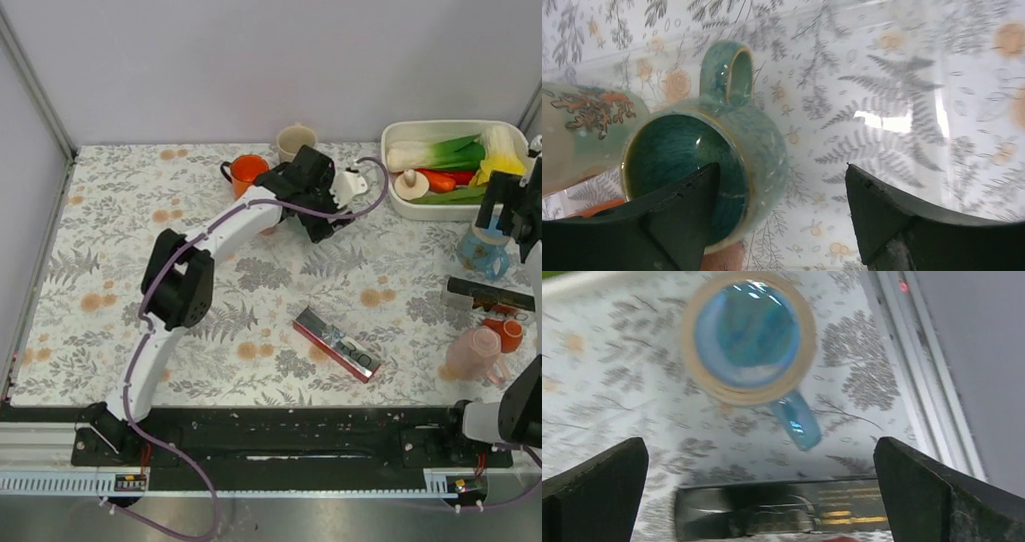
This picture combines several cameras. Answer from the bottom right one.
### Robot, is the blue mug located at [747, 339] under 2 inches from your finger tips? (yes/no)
No.

